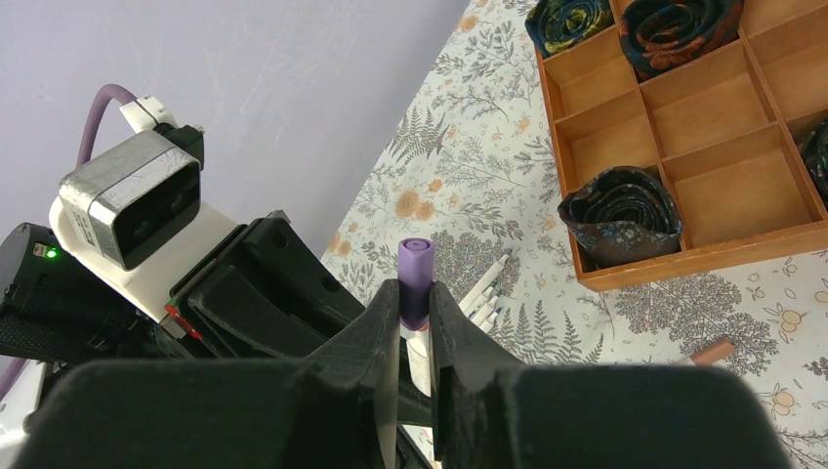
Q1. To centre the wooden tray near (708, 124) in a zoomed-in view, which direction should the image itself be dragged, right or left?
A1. left

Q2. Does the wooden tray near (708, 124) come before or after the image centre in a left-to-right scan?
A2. after

